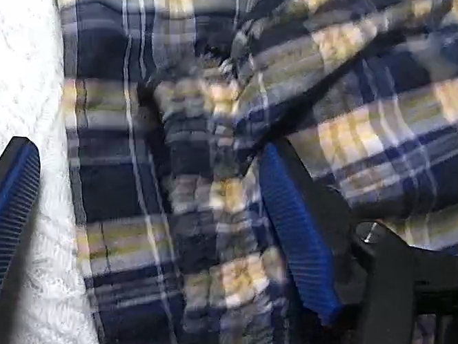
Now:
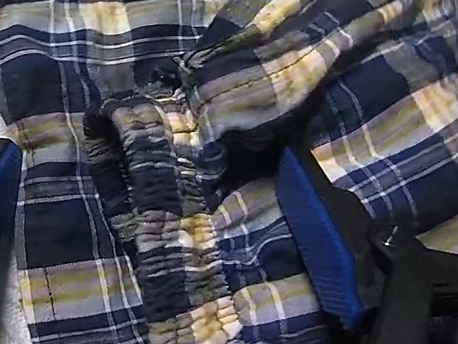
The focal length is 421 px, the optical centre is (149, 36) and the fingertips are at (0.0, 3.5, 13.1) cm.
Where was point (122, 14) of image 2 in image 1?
out of view
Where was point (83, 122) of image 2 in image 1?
[136, 92]
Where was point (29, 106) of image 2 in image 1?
[94, 73]
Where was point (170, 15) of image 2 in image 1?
[229, 0]
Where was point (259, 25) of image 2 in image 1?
[307, 1]
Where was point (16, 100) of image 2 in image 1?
[84, 66]
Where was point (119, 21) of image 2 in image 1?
[184, 1]
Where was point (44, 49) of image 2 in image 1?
[117, 19]
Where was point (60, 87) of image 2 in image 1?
[123, 57]
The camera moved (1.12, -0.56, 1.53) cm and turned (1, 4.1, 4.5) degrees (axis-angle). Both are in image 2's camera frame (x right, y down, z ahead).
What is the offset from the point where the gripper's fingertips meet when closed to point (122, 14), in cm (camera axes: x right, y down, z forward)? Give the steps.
Same point in image 1: out of view, so can't triangulate
Depth by eye ≈ 14.9 cm
Right of the camera = (x - centre x) · depth / focal length = (122 - 149) · 14.9 / 421 = -1.0 cm
Down from the camera = (y - centre y) · depth / focal length = (14 - 36) · 14.9 / 421 = -0.8 cm
Offset = (right, down, depth) - fingertips = (-1.0, -0.8, 14.9) - (0.0, 3.5, 13.1) = (-1.0, -4.3, 1.8) cm
Would the fingertips close on that exact spot? no
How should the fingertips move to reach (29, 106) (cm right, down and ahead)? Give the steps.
Same point in image 1: (94, 73)
Lens distortion: too large to triangulate
Depth by eye ≈ 12.1 cm
Right of the camera ≈ -3.6 cm
Down from the camera ≈ 2.1 cm
Offset = (right, down, depth) - fingertips = (-3.6, 2.1, 12.1) - (0.0, 3.5, 13.1) = (-3.6, -1.4, -1.0) cm
Would the fingertips close on that exact spot? maybe
